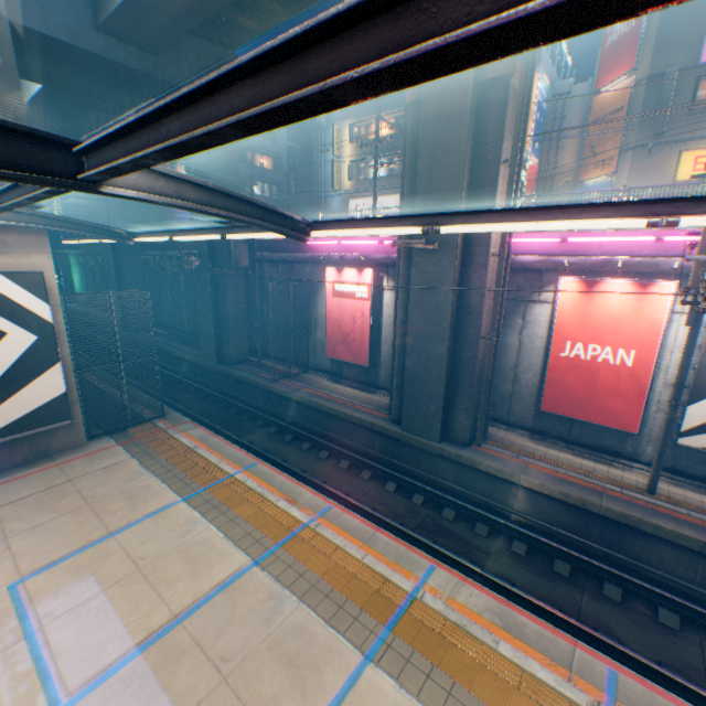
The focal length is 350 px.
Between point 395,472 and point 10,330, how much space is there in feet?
38.0

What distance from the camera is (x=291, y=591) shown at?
6.64 metres

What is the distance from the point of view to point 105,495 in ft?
29.9

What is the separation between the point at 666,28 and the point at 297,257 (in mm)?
20102

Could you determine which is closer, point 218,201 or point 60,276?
point 218,201

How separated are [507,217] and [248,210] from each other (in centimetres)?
341

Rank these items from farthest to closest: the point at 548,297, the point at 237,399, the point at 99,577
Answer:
the point at 237,399 → the point at 548,297 → the point at 99,577

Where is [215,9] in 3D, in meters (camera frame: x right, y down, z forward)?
(-4.50, -11.27, 11.58)

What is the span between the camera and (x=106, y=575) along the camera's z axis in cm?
686

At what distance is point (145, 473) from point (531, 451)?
39.4ft

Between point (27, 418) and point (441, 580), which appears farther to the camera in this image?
point (27, 418)

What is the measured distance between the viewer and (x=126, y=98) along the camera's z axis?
15.0 m

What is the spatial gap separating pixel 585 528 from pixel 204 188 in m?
11.8

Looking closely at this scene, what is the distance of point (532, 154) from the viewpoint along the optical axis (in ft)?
76.9

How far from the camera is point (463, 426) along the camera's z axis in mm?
11938

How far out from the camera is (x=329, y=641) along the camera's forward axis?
5770mm

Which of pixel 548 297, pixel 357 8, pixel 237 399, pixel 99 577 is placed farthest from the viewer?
pixel 237 399

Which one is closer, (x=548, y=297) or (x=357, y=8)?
(x=357, y=8)

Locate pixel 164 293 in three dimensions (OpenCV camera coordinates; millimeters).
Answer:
(-15360, -4820, 28828)

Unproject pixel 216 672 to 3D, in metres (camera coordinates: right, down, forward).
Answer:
(-2.05, 4.80, 5.30)

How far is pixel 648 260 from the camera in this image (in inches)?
385

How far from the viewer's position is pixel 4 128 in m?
3.00

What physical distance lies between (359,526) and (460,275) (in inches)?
304
